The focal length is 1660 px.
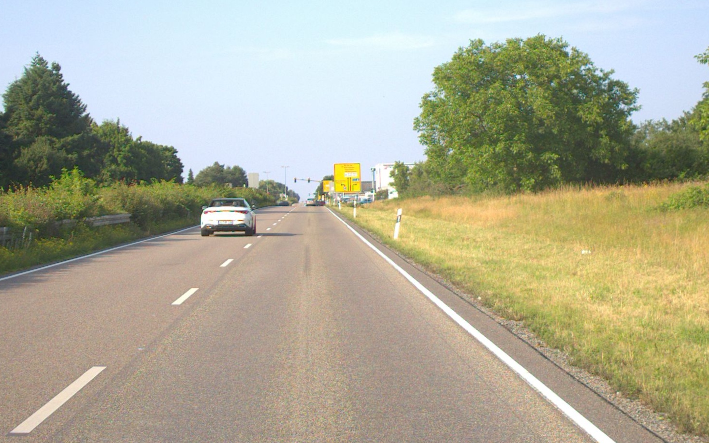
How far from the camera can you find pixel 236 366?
14535 millimetres

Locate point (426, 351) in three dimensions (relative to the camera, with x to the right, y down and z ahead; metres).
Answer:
(0.69, 1.25, 15.96)

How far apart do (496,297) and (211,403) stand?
12654 millimetres

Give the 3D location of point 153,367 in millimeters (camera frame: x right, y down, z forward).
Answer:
(-1739, 1260, 14351)

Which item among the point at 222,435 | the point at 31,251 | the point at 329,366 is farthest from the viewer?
the point at 31,251

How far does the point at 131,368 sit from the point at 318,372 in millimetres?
1627

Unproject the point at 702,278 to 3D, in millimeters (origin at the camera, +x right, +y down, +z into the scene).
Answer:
(5821, 952, 27798)

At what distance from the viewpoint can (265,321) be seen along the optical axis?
19.7 metres

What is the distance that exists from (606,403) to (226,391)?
289cm

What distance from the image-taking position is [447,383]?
1339 centimetres

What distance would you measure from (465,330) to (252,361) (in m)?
4.22

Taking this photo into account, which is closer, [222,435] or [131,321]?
[222,435]

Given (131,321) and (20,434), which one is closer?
(20,434)

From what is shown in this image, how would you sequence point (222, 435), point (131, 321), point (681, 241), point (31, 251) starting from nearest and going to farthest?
point (222, 435), point (131, 321), point (31, 251), point (681, 241)

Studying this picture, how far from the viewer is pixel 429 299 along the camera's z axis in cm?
2392

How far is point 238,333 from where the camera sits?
1790 cm

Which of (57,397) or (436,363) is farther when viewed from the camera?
(436,363)

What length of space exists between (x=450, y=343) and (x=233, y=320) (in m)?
3.64

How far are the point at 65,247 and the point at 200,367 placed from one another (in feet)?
77.4

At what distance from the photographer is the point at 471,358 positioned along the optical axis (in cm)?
1538

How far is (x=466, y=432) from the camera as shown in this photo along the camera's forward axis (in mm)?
10552

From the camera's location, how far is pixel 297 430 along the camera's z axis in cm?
1067

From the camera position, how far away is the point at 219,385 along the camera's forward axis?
13054 millimetres
